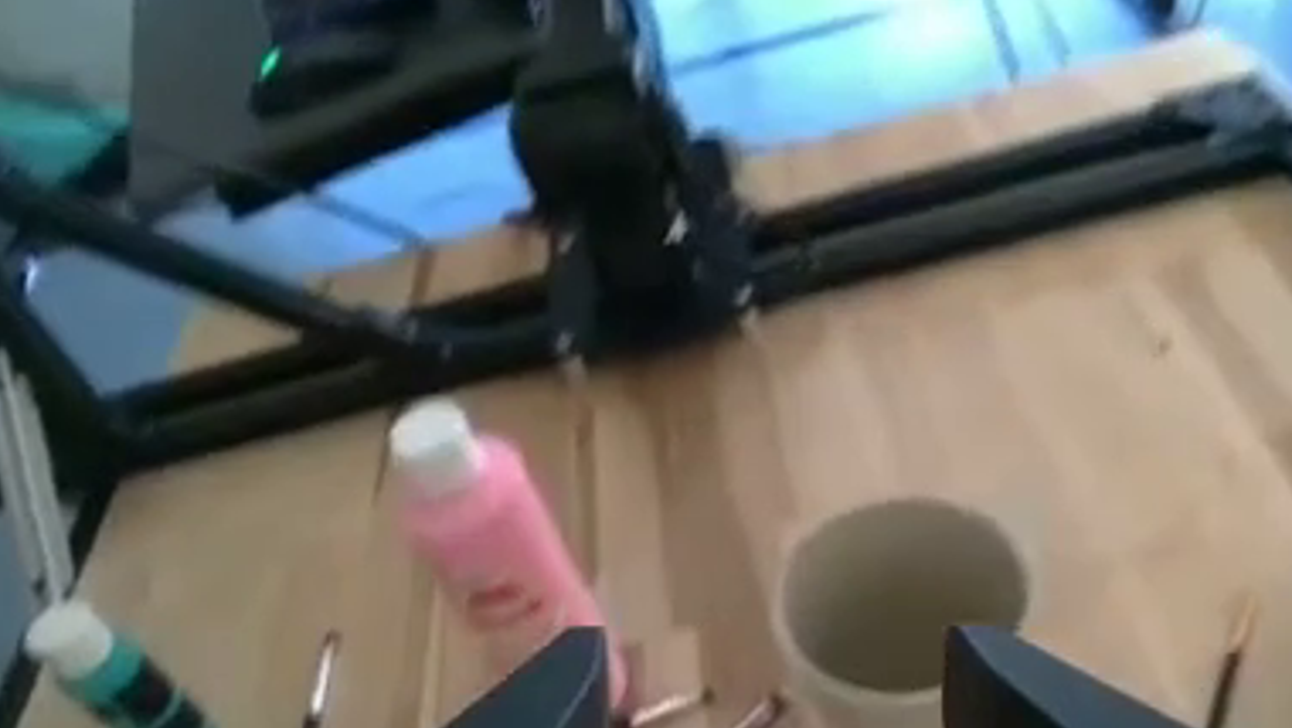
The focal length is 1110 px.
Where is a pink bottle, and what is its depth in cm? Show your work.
Location: (477, 511)
Edges: (425, 558), (542, 497)
Span in the image = √((542 - 425)² + (558 - 497)²) = 132 px
Physical span ≈ 4.8 cm
Depth = focal length × physical span / span in the image = 1110 × 4.8 / 132 = 40.4 cm
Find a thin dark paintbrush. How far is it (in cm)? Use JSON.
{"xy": [763, 716], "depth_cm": 45.6}
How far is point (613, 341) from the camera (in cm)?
65.5
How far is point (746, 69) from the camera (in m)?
2.725
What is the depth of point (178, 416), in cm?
70.3
